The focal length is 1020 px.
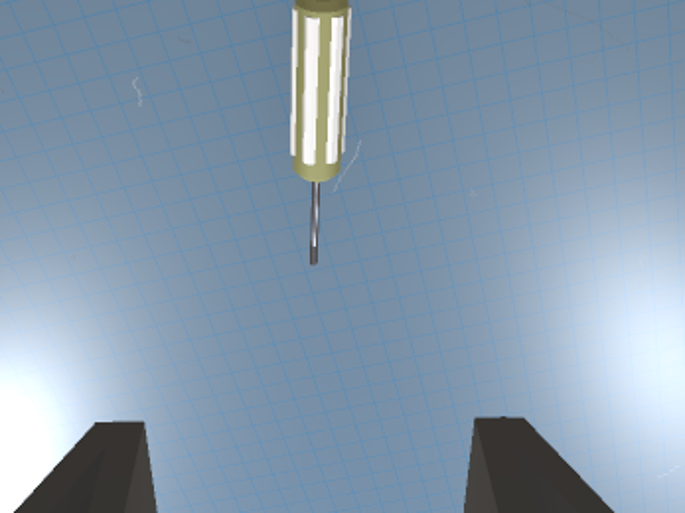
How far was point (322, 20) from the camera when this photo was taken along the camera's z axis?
13.95 inches

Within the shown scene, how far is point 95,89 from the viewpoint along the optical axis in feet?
1.27

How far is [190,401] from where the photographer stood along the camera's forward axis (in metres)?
0.49

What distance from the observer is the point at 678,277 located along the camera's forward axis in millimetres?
452

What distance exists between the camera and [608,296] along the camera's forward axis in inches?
18.03

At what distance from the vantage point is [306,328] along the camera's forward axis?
46.3cm

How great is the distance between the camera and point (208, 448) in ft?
1.67

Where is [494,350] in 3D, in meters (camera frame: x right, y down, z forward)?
(0.070, 0.043, 0.475)

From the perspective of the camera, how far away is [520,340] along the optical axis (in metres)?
0.47

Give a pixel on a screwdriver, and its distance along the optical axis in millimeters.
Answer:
(318, 91), 371 millimeters
